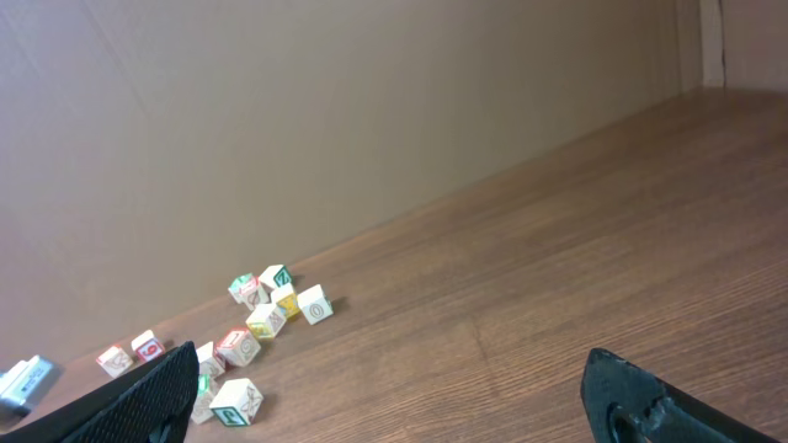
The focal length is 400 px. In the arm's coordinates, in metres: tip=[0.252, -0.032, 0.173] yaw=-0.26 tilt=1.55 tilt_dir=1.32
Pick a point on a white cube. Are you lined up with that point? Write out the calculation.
White cube: at (237, 404)
Going straight down, the gripper lands: below the picture
Error right in the picture ≈ -0.216 m
Error up in the picture ≈ 0.178 m
Picture right, in the arm's axes = (cos(yaw), sin(yaw)) = (cos(-0.26), sin(-0.26)) = (0.966, -0.257)
Picture up, in the arm's axes = (-sin(yaw), cos(yaw)) = (0.257, 0.966)
Move = error right × picture right + error up × picture up = -0.216 × (0.966, -0.257) + 0.178 × (0.257, 0.966) = (-0.163, 0.227) m
New position = tip + move = (0.252, -0.032) + (-0.163, 0.227) = (0.089, 0.195) m
Length of the move = √((-0.163)² + 0.227²) = 0.279 m
Lined up (within 0.02 m)? 0.279 ≥ 0.02, so no
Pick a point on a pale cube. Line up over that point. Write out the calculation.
Pale cube: at (239, 346)
Going straight down, the gripper lands: below the picture
Error right in the picture ≈ -0.253 m
Error up in the picture ≈ 0.270 m
Picture right, in the arm's axes = (cos(yaw), sin(yaw)) = (cos(-0.26), sin(-0.26)) = (0.966, -0.257)
Picture up, in the arm's axes = (-sin(yaw), cos(yaw)) = (0.257, 0.966)
Move = error right × picture right + error up × picture up = -0.253 × (0.966, -0.257) + 0.270 × (0.257, 0.966) = (-0.175, 0.326) m
New position = tip + move = (0.252, -0.032) + (-0.175, 0.326) = (0.077, 0.294) m
Length of the move = √((-0.175)² + 0.326²) = 0.370 m
Lined up before the move (within 0.02 m)? 0.370 ≥ 0.02, so no
